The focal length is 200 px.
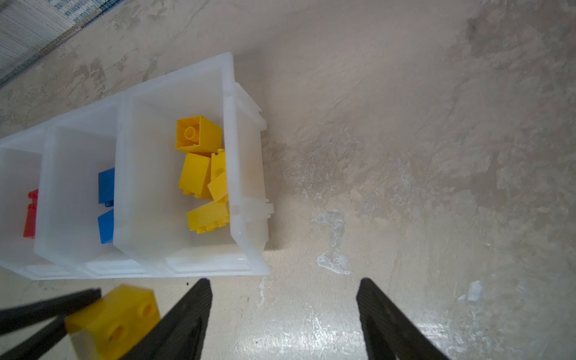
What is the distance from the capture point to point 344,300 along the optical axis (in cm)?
19.2

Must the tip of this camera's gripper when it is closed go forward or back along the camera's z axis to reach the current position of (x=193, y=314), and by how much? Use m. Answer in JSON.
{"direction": "back", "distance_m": 0.018}

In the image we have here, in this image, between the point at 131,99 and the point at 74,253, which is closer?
the point at 131,99

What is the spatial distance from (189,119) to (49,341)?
0.597 ft

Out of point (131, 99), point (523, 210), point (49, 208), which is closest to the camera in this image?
point (523, 210)

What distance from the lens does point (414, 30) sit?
0.203 meters

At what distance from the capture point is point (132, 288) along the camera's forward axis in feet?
0.471

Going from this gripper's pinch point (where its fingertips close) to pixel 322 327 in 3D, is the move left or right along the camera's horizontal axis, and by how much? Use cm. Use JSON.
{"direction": "right", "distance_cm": 3.8}

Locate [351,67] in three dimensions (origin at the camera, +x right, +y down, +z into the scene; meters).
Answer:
(0.072, -0.110, 0.217)

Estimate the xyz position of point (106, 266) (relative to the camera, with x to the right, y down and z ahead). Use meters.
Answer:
(-0.204, 0.096, 0.232)

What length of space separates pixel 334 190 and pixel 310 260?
71 millimetres

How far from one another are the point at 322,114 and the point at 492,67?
152mm

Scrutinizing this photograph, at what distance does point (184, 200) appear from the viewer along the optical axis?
0.797 feet

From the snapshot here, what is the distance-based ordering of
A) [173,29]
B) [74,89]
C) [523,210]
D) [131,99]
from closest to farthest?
[523,210]
[131,99]
[173,29]
[74,89]

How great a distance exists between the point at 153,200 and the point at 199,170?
0.171ft

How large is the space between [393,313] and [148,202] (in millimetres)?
217

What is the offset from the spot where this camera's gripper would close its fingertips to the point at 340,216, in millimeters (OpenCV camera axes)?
(57, -14, 108)

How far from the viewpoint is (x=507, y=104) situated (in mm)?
172

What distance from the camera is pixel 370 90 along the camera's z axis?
208 millimetres

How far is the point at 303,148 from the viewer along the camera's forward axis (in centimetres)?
22.2

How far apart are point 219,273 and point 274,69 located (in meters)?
0.221

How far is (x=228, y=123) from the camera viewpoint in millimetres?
162

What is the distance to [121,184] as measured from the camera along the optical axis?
190 millimetres

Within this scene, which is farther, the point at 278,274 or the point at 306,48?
the point at 306,48

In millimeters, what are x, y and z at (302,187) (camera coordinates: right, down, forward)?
(19, 10, 217)

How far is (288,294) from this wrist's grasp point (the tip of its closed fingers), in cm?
13.1

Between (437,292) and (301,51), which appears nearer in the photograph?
(437,292)
